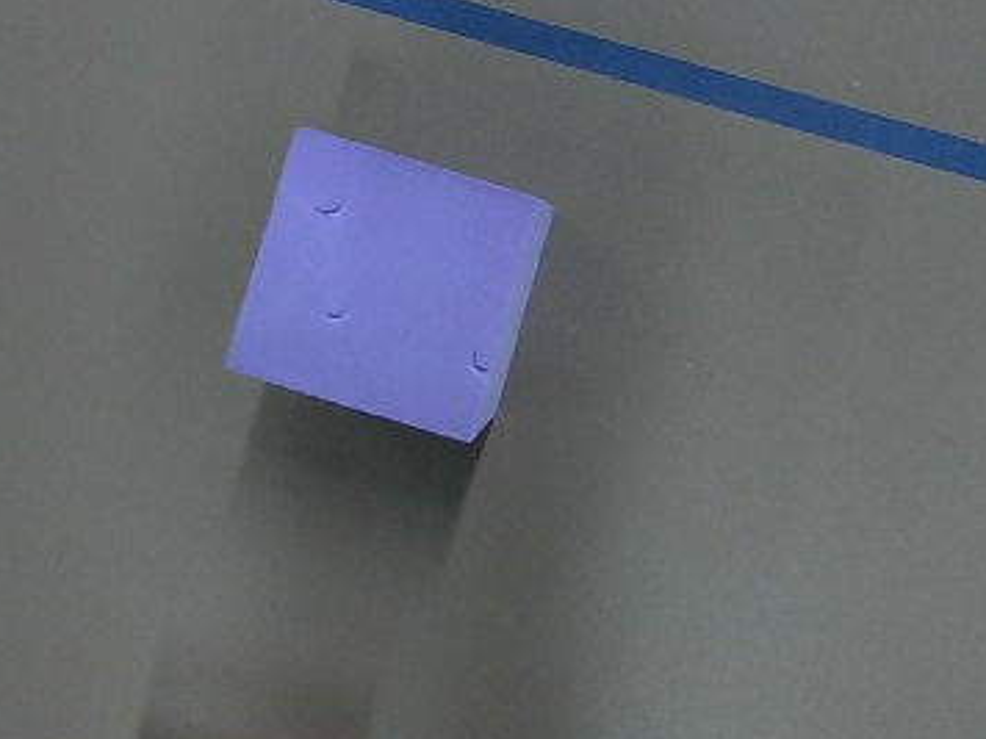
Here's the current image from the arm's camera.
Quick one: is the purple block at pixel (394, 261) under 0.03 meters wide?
No
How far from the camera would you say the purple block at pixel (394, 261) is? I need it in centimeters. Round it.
30 centimeters
